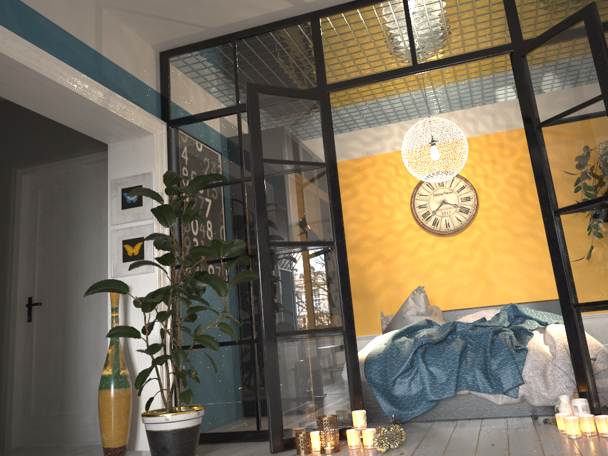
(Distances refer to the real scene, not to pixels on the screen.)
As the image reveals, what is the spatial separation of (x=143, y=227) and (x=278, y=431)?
1.77 m

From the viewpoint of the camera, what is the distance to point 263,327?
11.4 feet

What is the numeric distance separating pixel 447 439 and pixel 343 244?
1323 mm

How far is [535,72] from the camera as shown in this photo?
11.6 ft

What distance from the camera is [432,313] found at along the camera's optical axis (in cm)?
540

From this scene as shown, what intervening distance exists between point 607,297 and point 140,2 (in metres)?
3.50

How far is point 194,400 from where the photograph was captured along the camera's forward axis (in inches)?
159

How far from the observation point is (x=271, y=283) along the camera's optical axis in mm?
3542

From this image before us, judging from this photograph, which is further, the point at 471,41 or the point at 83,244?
the point at 83,244

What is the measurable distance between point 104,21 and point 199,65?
0.80 meters

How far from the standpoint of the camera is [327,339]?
3647 millimetres

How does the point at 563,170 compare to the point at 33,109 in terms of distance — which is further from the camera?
the point at 33,109

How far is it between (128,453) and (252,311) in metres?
1.21

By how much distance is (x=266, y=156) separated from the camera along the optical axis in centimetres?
372

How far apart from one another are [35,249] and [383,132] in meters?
3.91

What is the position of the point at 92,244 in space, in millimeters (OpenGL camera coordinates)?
(-1767, -137, -4788)

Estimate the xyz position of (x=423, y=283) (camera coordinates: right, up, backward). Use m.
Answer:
(1.30, -0.61, -6.27)

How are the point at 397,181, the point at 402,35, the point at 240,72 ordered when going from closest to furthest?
the point at 402,35 → the point at 240,72 → the point at 397,181

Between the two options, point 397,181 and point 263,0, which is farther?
point 397,181

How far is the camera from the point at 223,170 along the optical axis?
425 centimetres

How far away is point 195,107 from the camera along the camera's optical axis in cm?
441

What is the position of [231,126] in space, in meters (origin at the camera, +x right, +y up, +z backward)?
(-0.55, 0.77, -4.28)

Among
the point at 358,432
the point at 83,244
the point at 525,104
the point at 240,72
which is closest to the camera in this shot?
the point at 358,432
